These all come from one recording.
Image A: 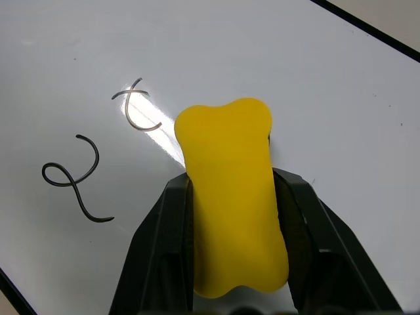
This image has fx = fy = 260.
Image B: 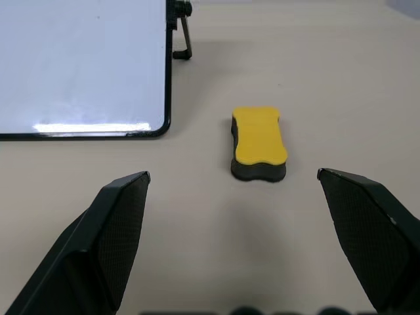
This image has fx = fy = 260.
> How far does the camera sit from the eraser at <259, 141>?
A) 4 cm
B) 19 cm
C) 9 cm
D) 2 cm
B
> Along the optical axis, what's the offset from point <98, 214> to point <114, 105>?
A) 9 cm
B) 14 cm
B
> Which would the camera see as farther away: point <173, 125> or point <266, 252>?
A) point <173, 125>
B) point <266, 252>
A
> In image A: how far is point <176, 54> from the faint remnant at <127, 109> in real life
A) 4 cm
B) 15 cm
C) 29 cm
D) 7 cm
A
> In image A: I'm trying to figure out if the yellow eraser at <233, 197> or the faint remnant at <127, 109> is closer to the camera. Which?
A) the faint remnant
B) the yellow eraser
B
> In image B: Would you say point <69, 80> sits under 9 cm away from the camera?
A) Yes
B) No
B
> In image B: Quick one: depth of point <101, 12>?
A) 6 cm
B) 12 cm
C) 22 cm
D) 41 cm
C
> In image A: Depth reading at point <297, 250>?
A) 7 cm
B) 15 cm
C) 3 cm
A
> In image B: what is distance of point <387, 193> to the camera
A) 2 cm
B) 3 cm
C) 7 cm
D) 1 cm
C
